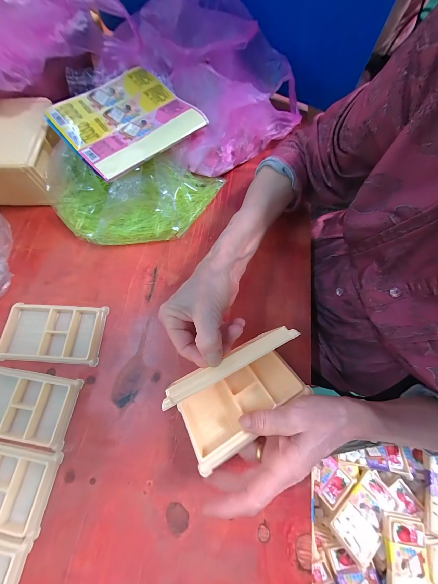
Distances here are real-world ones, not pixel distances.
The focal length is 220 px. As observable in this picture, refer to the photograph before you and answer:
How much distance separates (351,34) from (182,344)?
46.4cm

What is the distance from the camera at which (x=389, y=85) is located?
0.188m

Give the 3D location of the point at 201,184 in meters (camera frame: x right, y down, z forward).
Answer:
(-0.028, -0.173, 0.360)

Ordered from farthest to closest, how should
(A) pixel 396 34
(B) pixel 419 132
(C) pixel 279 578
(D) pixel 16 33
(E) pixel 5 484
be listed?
(A) pixel 396 34 > (D) pixel 16 33 > (E) pixel 5 484 > (C) pixel 279 578 > (B) pixel 419 132

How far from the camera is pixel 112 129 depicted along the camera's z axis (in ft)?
1.072

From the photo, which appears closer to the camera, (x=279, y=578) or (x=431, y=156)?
(x=431, y=156)

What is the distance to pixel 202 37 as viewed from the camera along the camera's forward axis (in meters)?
0.349

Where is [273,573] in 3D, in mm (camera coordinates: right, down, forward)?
(56, 288, 228)

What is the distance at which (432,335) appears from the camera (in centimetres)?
23.3

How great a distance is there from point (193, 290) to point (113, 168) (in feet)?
0.707

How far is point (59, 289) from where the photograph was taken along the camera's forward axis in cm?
33.7

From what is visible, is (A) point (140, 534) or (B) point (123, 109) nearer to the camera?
(A) point (140, 534)

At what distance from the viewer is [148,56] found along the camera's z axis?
39.3 cm

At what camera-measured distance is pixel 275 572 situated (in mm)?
228

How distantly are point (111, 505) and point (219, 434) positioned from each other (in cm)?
14.9

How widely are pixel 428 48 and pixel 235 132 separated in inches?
8.84

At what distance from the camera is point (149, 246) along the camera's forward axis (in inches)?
13.95

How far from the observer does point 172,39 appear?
0.356m

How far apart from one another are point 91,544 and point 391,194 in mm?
482

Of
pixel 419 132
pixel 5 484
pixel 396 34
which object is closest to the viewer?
pixel 419 132

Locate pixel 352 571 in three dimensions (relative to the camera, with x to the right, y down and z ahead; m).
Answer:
(0.233, 0.487, 0.387)

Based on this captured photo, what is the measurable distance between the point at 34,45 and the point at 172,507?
24.18 inches
